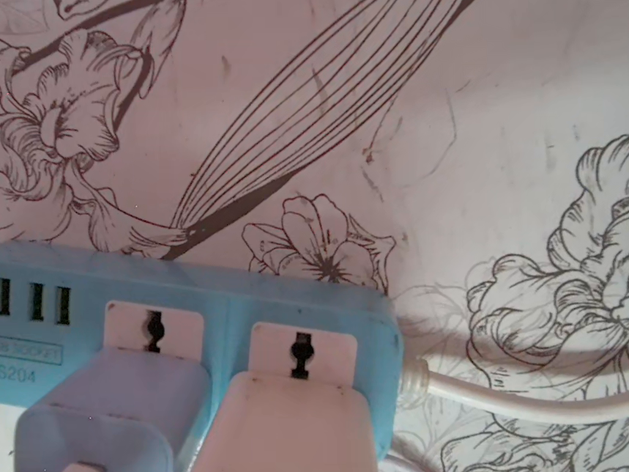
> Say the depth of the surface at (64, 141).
About 18.4 centimeters.
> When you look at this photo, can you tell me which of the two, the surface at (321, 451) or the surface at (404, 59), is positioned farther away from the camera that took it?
The surface at (404, 59).
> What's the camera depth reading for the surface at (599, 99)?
About 17.9 centimeters.
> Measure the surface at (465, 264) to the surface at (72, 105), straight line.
About 15.8 centimeters.
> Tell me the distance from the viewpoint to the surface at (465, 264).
About 18.6 centimeters.
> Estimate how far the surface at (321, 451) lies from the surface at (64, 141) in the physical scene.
About 14.4 centimeters.
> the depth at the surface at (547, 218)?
About 18.3 centimeters.
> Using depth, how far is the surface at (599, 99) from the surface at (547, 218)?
About 4.1 centimeters.
